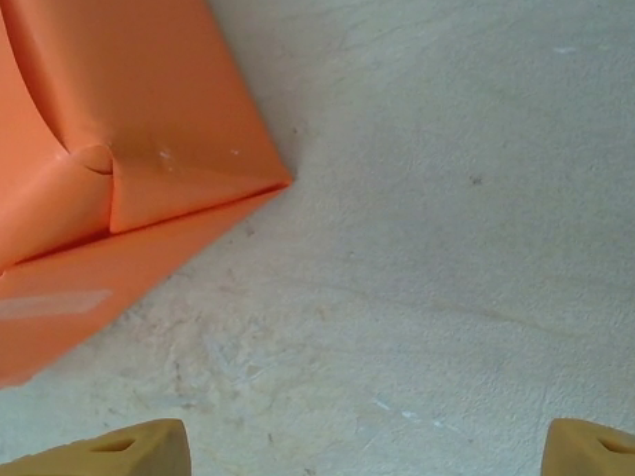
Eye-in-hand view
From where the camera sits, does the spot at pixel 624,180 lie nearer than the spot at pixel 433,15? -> yes
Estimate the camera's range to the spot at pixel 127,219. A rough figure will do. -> 14 centimeters
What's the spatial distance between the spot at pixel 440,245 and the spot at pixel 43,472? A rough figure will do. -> 10 centimeters
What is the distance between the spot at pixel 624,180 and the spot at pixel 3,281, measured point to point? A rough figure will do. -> 15 centimeters
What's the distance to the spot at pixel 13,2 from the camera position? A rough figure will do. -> 12 centimeters
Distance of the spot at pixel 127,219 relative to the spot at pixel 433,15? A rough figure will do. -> 10 centimeters
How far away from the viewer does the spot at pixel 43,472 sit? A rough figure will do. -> 8 centimeters
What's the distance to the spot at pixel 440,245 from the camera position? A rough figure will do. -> 15 centimeters
